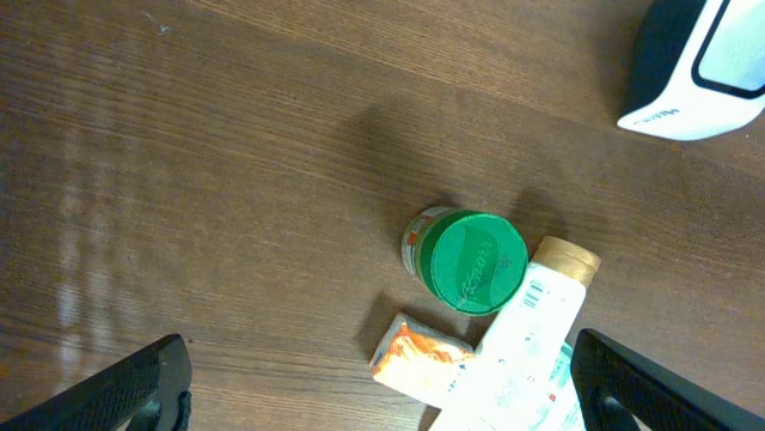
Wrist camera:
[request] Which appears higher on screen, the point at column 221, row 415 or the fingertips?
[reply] the fingertips
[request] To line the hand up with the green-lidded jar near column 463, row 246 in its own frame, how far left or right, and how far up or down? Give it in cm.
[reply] 5.0 to the right, 5.1 down
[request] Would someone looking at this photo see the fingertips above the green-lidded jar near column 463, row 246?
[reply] no
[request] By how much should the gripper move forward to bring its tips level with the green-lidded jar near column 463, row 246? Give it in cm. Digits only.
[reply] 13.8
